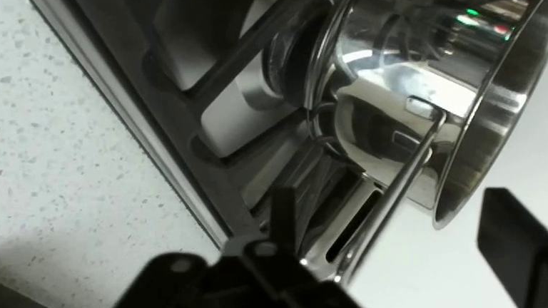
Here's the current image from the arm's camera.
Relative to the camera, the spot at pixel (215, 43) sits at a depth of fourteen inches.
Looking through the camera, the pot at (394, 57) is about twelve inches away.
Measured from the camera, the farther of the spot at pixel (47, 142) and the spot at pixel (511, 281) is the spot at pixel (47, 142).
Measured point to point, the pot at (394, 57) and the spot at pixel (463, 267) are fifteen inches apart.
